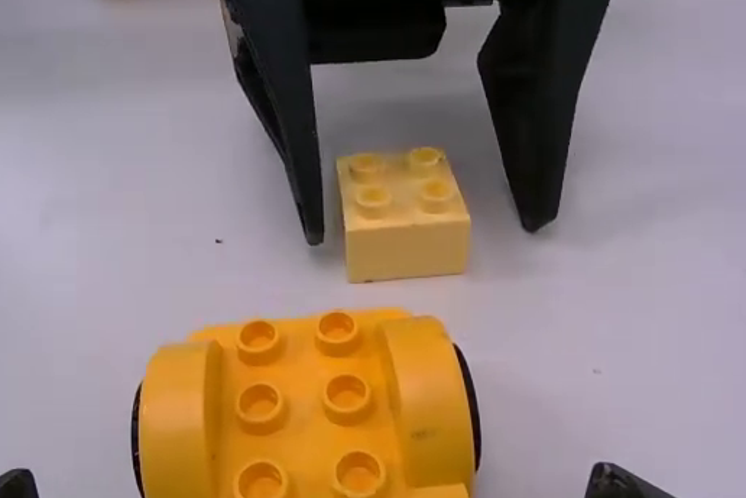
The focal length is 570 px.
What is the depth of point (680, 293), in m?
0.147
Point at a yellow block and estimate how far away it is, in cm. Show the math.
Pixel: (313, 436)
Opposite edges: (145, 491), (472, 464)
Apparent size = √((472 - 145)² + (491 - 464)²) = 328 px
Actual size ≈ 5.5 cm
Distance = focal length · actual size / apparent size = 570 · 5.5 / 328 = 9.6 cm
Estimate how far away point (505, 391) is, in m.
0.131
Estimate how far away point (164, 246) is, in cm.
17.9
